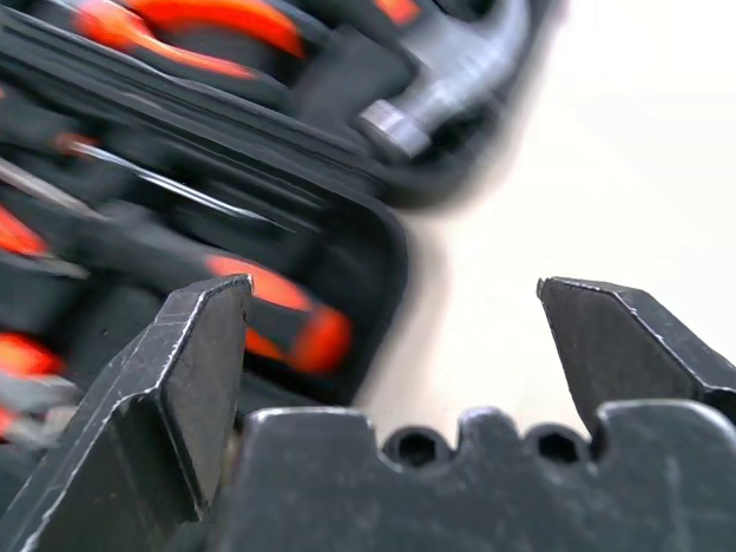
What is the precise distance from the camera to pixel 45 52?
177 millimetres

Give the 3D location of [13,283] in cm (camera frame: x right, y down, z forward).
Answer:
(-11.9, 0.3, 15.4)

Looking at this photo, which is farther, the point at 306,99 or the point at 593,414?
the point at 306,99

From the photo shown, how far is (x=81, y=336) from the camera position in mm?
153

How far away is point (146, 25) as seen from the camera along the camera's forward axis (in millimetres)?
187

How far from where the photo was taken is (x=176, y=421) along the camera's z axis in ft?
0.20

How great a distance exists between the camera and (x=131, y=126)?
0.17 metres

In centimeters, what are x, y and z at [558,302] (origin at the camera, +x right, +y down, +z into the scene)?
(3.9, 0.5, 9.6)

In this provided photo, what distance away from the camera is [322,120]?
163 millimetres

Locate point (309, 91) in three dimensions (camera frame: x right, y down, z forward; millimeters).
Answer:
(-21, -68, 171)

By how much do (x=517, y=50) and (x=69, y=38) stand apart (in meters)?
0.17

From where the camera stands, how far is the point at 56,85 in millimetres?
176

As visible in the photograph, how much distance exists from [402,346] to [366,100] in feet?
0.29

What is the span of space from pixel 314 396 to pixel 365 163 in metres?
0.08

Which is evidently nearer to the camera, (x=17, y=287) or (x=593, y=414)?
(x=593, y=414)

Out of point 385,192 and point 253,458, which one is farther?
point 385,192

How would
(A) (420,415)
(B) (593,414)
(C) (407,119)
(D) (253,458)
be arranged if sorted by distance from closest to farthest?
(D) (253,458) < (B) (593,414) < (A) (420,415) < (C) (407,119)

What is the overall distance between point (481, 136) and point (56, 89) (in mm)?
162

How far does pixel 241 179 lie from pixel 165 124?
35mm

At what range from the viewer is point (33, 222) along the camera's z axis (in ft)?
0.52

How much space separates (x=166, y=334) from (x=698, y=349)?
7.5 cm

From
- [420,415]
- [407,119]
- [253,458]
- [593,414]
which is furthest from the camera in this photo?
[407,119]

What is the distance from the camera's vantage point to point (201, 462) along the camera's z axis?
0.219 feet
